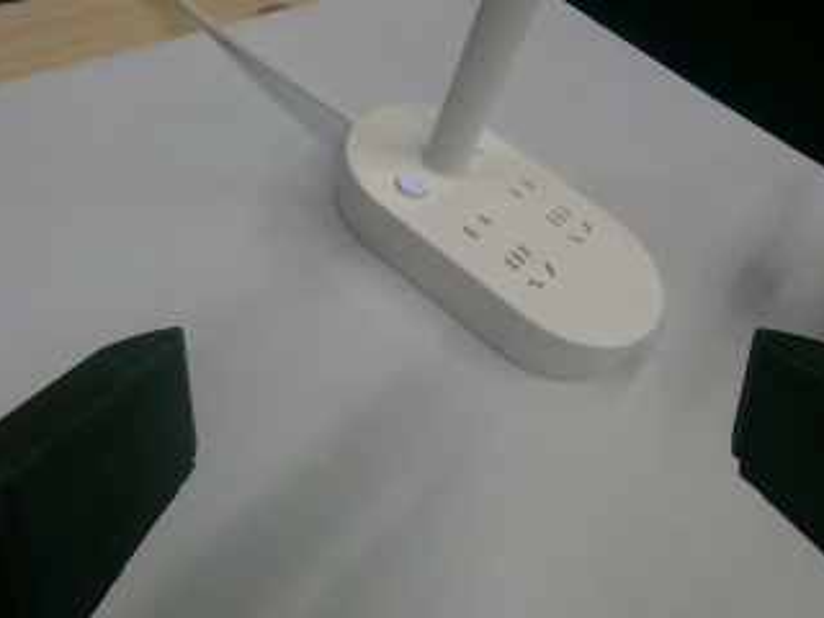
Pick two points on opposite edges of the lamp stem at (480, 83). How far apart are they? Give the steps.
True span ≈ 2.0 cm
Edges: (455, 72), (498, 91)
Span in pixels = sqrt((498 - 455)^2 + (91 - 72)^2) = 47 px
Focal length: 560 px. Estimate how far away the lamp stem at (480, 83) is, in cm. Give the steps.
Depth = focal length * true span / span in pixels = 560 * 2.0 / 47 = 23.8 cm
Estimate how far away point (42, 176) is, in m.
0.251
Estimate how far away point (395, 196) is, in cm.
26.0
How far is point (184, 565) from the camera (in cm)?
18.0
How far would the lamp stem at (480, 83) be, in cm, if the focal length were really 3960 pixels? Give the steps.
Depth = focal length * true span / span in pixels = 3960 * 2.0 / 47 = 168.5 cm
